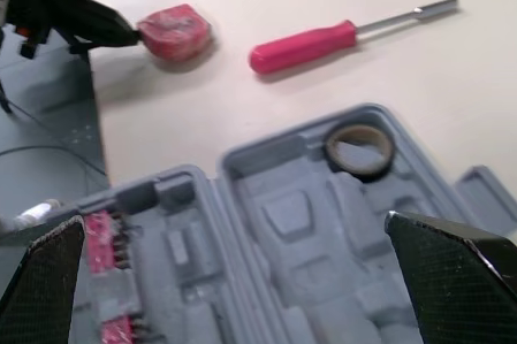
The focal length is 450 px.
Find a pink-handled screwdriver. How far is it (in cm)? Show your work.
Position in the image: (295, 50)
Opposite edges: (249, 63), (457, 2)
Span in the image = sqrt((457 - 249)^2 + (63 - 2)^2) = 217 px
Actual span ≈ 17.6 cm
Depth = focal length * actual span / span in the image = 450 * 17.6 / 217 = 36.5 cm
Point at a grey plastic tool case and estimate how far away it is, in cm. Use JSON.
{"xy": [270, 293], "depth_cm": 24.1}
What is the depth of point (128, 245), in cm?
29.0
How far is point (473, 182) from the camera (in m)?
0.25
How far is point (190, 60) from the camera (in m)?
0.39
